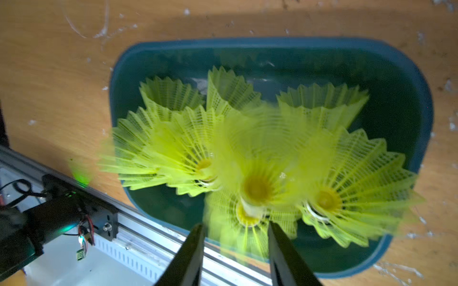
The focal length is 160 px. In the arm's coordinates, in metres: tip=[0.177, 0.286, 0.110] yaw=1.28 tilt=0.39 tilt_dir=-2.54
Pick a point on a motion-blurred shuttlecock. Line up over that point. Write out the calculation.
Motion-blurred shuttlecock: at (358, 191)
Spot straight below the gripper: (257, 168)
Offset right in the picture ≈ 0.076 m
Offset up in the picture ≈ 0.017 m (as if seen from straight overhead; perspective puts the point's pixel below the landing spot)
Picture right, in the arm's axes = (cos(yaw), sin(yaw)) = (cos(1.28), sin(1.28)) = (0.287, 0.958)
Picture up, in the arm's axes = (-sin(yaw), cos(yaw)) = (-0.958, 0.287)
Move = offset right · picture right + offset up · picture up = 0.076 · (0.287, 0.958) + 0.017 · (-0.958, 0.287) = (0.006, 0.078) m
New position = tip + move = (0.177, 0.286) + (0.006, 0.078) = (0.183, 0.364) m
Distance to move = √(0.006² + 0.078²) = 0.078 m
Lined up already (within 0.02 m)? 0.078 ≥ 0.02, so no
